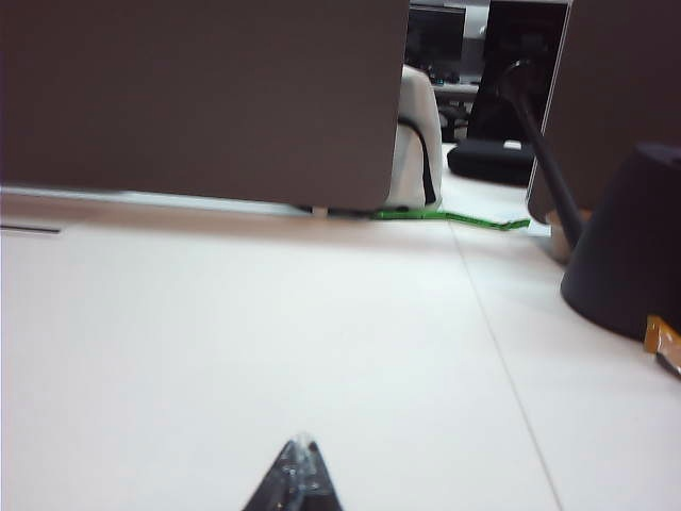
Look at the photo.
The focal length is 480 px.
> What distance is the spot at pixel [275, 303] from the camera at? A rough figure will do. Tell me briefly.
From the viewpoint of this photo, the spot at pixel [275, 303] is 0.49 metres away.
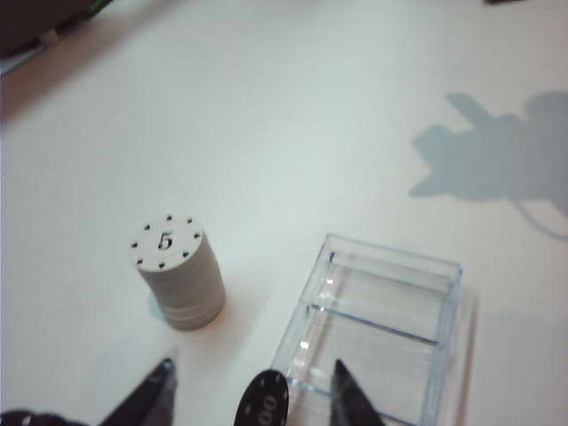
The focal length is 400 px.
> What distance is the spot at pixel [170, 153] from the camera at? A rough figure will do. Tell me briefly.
From the viewpoint of this photo, the spot at pixel [170, 153] is 0.35 metres away.
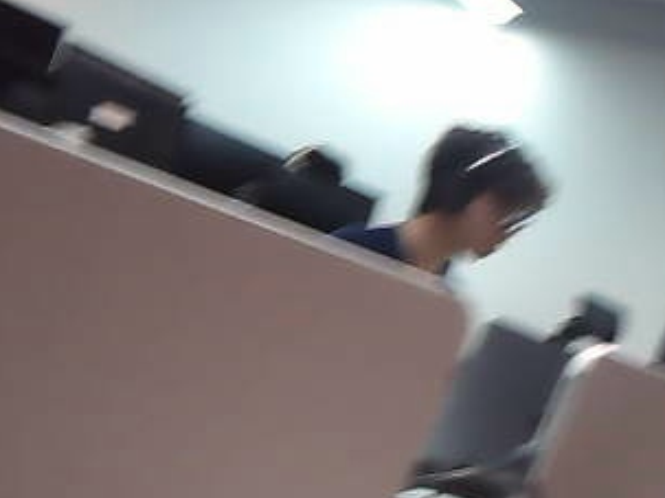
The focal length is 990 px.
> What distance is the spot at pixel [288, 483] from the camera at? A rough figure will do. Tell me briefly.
From the viewpoint of this photo, the spot at pixel [288, 483] is 0.70 metres away.
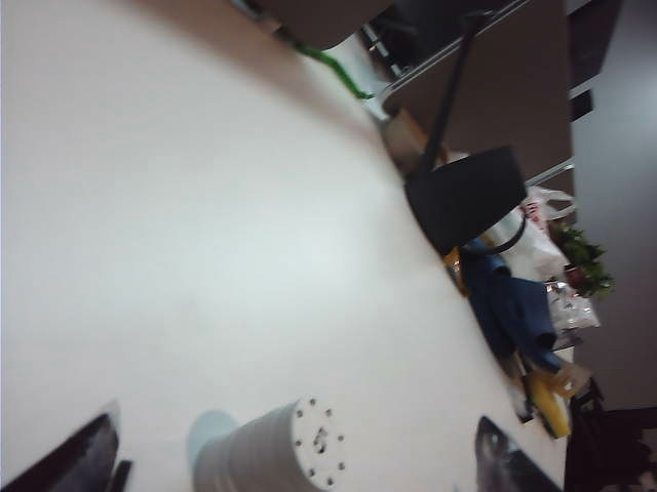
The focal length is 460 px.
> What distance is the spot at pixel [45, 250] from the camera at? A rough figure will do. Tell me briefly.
From the viewpoint of this photo, the spot at pixel [45, 250] is 0.19 metres away.
